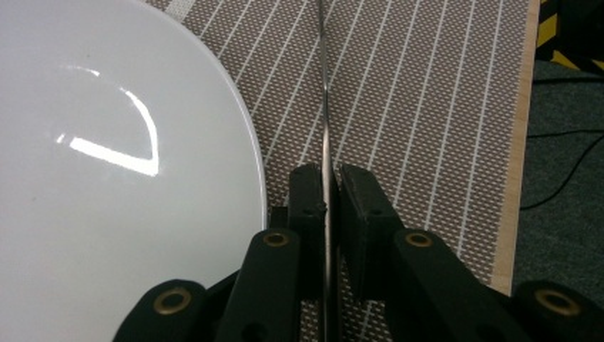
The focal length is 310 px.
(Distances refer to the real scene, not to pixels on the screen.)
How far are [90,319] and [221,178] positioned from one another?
6.0cm

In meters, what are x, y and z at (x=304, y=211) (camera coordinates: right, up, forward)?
(0.001, -0.010, 0.075)

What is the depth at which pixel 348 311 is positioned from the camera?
0.08 metres

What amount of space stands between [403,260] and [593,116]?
1.07m

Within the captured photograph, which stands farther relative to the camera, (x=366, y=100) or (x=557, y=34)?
(x=557, y=34)

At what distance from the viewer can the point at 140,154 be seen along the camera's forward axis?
0.11 metres

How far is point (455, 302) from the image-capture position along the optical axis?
52 mm

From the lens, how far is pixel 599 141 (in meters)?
0.79

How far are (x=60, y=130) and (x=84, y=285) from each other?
0.197ft

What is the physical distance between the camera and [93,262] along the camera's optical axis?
0.337 feet

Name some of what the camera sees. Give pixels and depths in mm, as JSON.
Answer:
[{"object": "thin metal utensil", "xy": [325, 107], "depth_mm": 126}]

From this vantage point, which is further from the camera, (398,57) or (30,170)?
(398,57)

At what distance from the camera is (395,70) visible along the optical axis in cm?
13.4

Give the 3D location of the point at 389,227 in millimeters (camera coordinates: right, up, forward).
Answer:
(21, -13, 72)

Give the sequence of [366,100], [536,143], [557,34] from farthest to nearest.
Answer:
1. [557,34]
2. [536,143]
3. [366,100]

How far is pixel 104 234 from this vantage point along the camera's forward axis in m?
0.11

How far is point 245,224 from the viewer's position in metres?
0.10

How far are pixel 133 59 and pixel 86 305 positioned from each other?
0.09m
